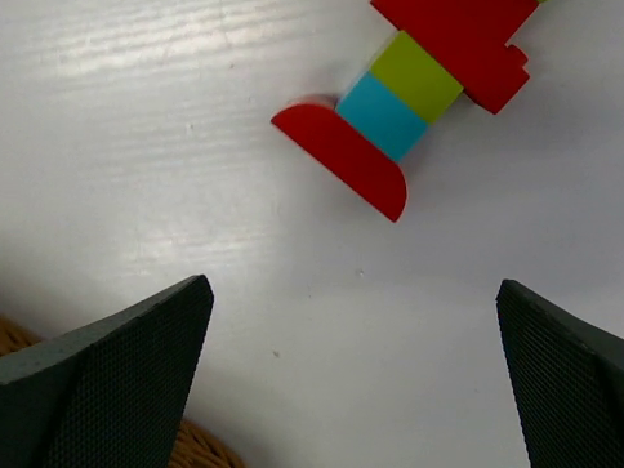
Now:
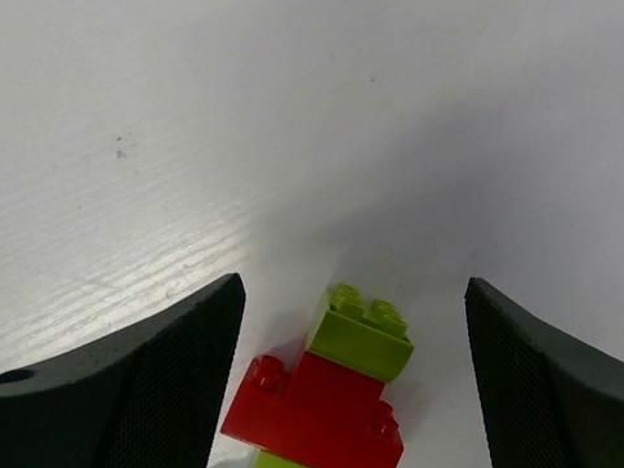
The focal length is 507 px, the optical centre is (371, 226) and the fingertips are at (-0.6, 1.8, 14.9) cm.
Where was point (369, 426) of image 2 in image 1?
[506, 43]
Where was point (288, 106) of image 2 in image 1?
out of view
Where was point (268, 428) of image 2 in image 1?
[413, 9]
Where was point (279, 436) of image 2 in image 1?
[420, 19]
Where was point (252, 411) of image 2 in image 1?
out of view
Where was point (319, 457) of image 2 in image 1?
[450, 54]
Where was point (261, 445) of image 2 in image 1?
[400, 24]
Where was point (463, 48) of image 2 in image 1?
out of view
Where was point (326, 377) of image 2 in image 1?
out of view
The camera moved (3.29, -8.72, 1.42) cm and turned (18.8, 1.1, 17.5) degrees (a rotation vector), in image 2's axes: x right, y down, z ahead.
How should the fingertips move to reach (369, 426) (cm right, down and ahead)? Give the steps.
Same point in image 1: (506, 43)
Lens distortion: small
Without the rotation = (506, 43) rotated by (-18.8, -1.1, -17.5) degrees = (454, 187)
Shift in y = 187 - 426 = -239 px
Pixels from centre = 187 - 226 = -39 px
Depth = (focal length * move down - pixels from centre * move ahead) / shift = (507 * (-8.72) - (-39) * 1.42) / (-239) = (-4421.04 - (-55.38)) / (-239) = -4365.66 / (-239) = 18.3 cm
Right of the camera = (x - centre x) * depth / focal length = (369 - 371) * 18.3 / 507 = -0.1 cm
Down from the camera = (y - centre y) * depth / focal length = (426 - 226) * 18.3 / 507 = 7.2 cm
From the fingertips = (right, down, depth) - fingertips = (-0.1, 7.2, 18.3) - (-0.6, 1.8, 14.9) = (0.5, 5.4, 3.4) cm
Between the fingers? no
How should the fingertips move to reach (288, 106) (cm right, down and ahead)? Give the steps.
Same point in image 1: out of view, so can't triangulate
Estimated depth: about 20.4 cm
Right of the camera = (x - centre x) * depth / focal length = (288 - 371) * 20.4 / 507 = -3.3 cm
Down from the camera = (y - centre y) * depth / focal length = (106 - 226) * 20.4 / 507 = -4.8 cm
From the fingertips = (right, down, depth) - fingertips = (-3.3, -4.8, 20.4) - (-0.6, 1.8, 14.9) = (-2.7, -6.6, 5.5) cm
Between the fingers? no
